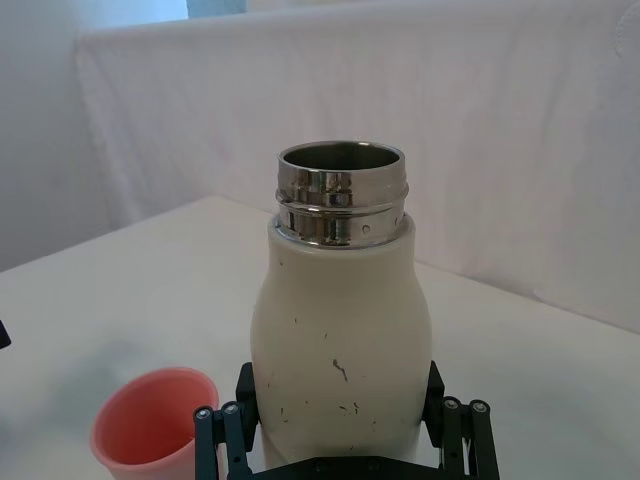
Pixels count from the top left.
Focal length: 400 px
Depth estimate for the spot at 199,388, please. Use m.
0.244
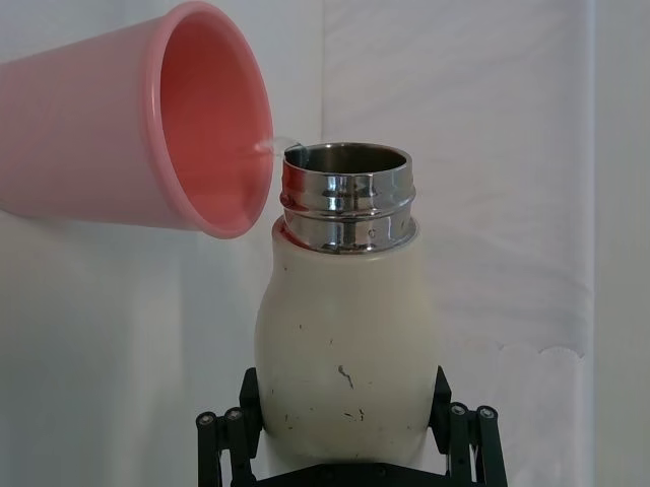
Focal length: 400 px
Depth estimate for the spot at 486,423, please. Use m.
0.143
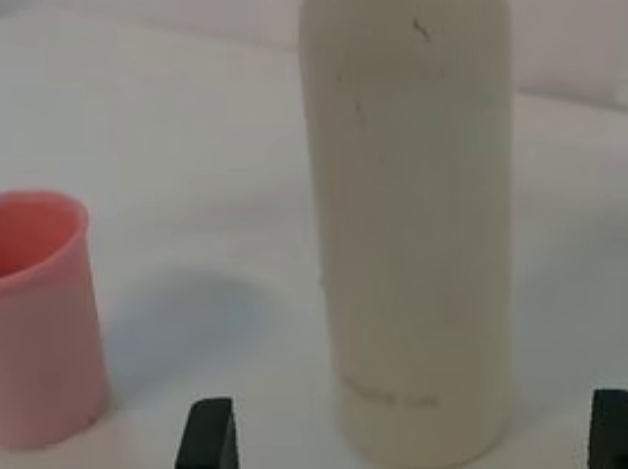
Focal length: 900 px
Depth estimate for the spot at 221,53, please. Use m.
0.728
